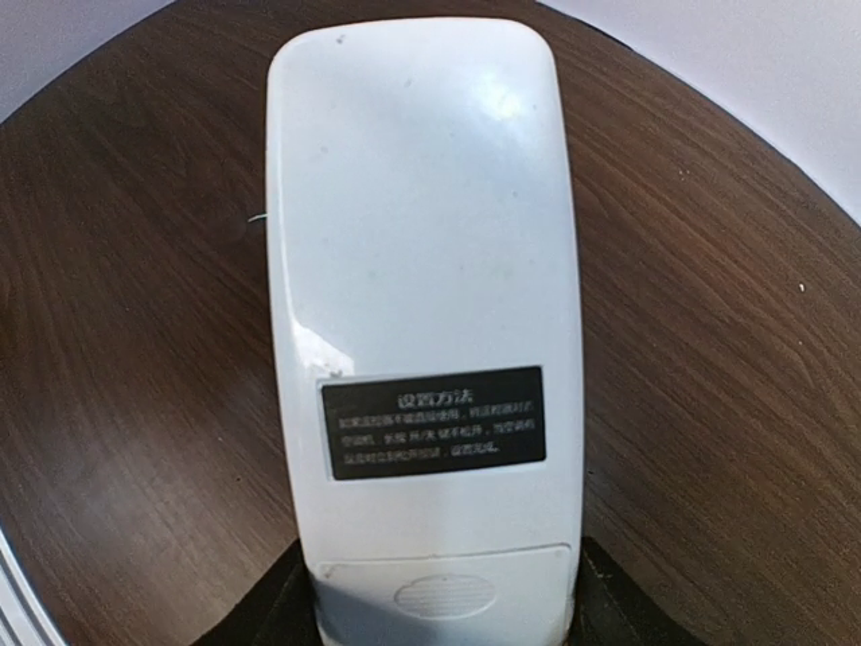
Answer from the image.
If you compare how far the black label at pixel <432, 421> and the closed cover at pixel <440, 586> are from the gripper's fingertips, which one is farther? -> The black label
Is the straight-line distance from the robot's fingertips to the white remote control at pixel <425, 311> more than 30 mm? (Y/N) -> Y
